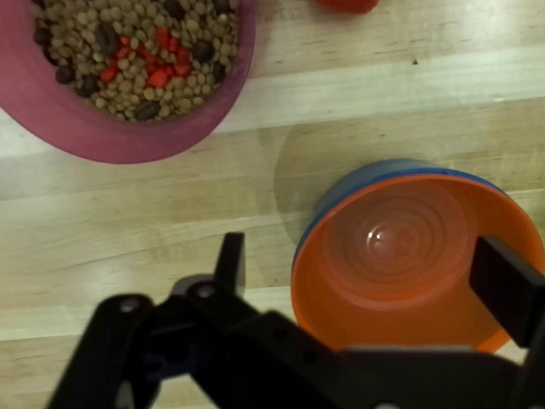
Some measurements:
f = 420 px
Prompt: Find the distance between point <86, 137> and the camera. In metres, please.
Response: Depth: 0.195 m.

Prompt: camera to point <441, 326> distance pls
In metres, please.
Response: Depth: 0.228 m.

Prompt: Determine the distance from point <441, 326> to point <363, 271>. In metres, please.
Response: Approximately 0.053 m.

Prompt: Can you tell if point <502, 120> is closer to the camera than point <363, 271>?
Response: Yes

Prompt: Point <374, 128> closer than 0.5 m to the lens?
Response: Yes

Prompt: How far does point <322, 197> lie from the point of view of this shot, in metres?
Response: It's about 0.241 m away.

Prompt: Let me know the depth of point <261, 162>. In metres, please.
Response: About 0.234 m.

